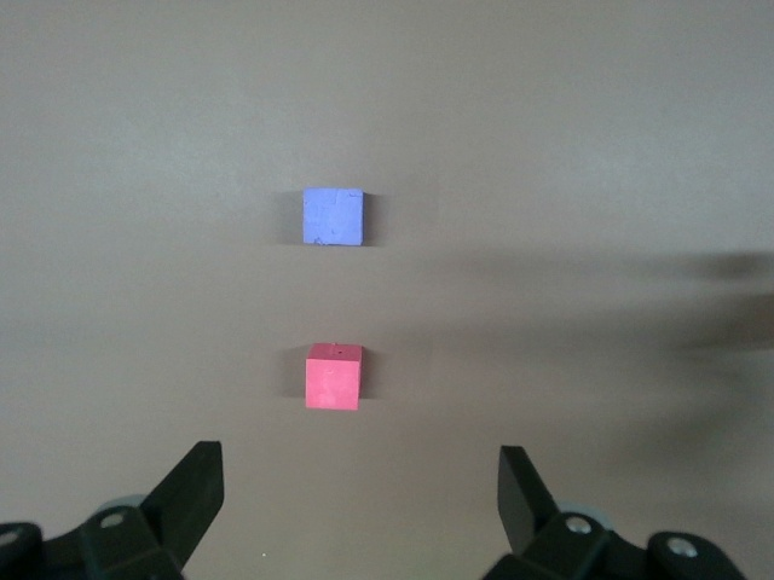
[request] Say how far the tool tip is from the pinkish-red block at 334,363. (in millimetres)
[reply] 365 mm
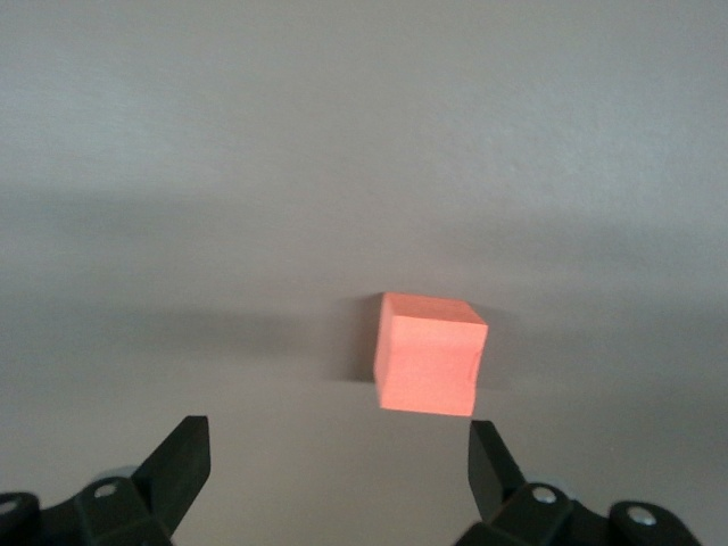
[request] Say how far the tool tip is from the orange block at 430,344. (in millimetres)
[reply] 116 mm
